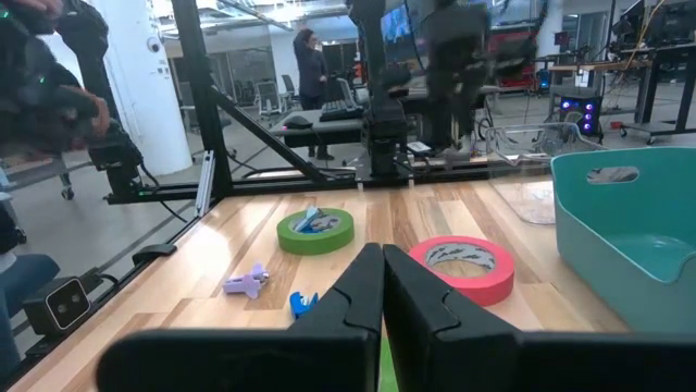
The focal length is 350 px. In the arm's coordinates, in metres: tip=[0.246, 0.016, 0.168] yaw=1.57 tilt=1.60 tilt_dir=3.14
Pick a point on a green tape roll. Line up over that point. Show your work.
Green tape roll: pixel (302, 244)
Going straight down, the gripper lands: below the picture
Gap right in the picture ≈ -0.092 m
Gap up in the picture ≈ 0.360 m
Picture right, in the arm's axes = (cos(yaw), sin(yaw)) = (cos(1.57), sin(1.57)) = (0.001, 1.000)
Picture up, in the arm's axes = (-sin(yaw), cos(yaw)) = (-1.000, 0.001)
Move = gap right × picture right + gap up × picture up = -0.092 × (0.001, 1.000) + 0.360 × (-1.000, 0.001) = (-0.360, -0.092) m
Goal = tip + move = (0.246, 0.016) + (-0.360, -0.092) = (-0.114, -0.076) m
Distance to move = √((-0.360)² + (-0.092)²) = 0.372 m
Lined up before moving (within 0.02 m)? 0.372 ≥ 0.02, so no
